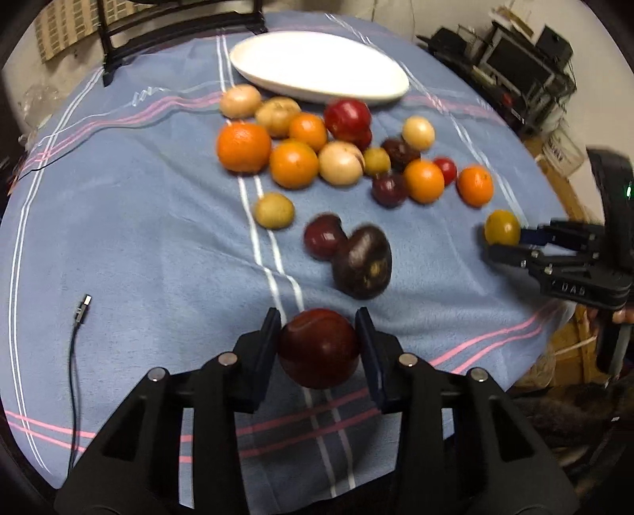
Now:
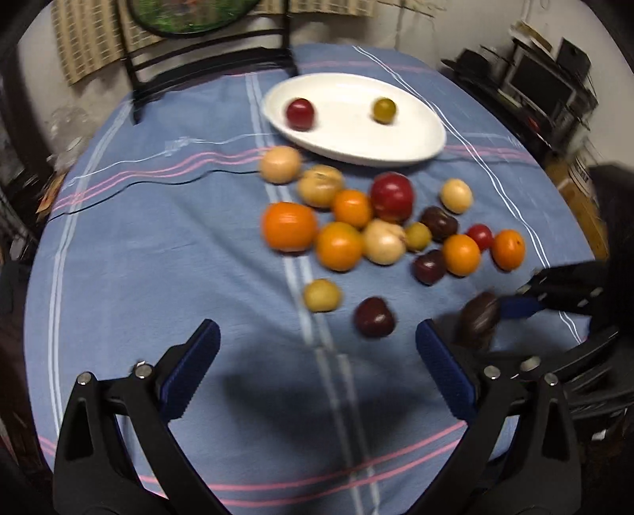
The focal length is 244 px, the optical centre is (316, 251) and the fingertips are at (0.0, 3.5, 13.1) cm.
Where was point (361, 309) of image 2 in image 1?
[313, 226]
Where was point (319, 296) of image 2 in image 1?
[270, 209]
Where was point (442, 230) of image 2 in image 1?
[402, 158]
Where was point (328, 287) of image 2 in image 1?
[280, 201]
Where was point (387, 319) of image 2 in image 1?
[340, 238]
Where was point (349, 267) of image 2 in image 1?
[304, 185]
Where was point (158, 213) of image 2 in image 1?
[120, 152]
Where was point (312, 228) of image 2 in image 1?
[266, 146]
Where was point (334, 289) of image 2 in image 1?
[286, 204]
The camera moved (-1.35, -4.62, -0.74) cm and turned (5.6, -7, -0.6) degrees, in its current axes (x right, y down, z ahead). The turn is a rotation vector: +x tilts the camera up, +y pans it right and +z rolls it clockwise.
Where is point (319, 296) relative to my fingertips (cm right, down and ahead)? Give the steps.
In image 1: (270, 209)
Lens distortion: small
Without the rotation = (270, 209) rotated by (-5.6, 7, 0.6) degrees = (301, 233)
Disparity in y = 233 − 296 = -63 px
Pixels from centre = 233 − 251 = -18 px
Depth = (focal length × move down − pixels from centre × move ahead) / disparity = (244 × (-4.62) − (-18) × (-0.74)) / (-63) = (-1127.28 − 13.32) / (-63) = -1140.6 / (-63) = 18.1 cm
Right of the camera = (x − centre x) × depth / focal length = (319 − 316) × 18.1 / 244 = 0.2 cm
Down from the camera = (y − centre y) × depth / focal length = (296 − 251) × 18.1 / 244 = 3.3 cm
Offset = (right, down, depth) − fingertips = (0.2, 3.3, 18.1) − (0.0, 3.5, 13.1) = (0.2, -0.2, 5.0) cm
Between the fingers? no
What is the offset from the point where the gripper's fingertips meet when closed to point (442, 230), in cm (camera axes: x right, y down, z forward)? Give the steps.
In image 1: (402, 158)
Lens distortion: too large to triangulate
Depth ≈ 20.7 cm
Right of the camera ≈ 11.8 cm
Down from the camera ≈ -2.0 cm
Offset = (right, down, depth) − fingertips = (11.8, -2.0, 20.7) − (0.0, 3.5, 13.1) = (11.8, -5.5, 7.6) cm
Between the fingers? no
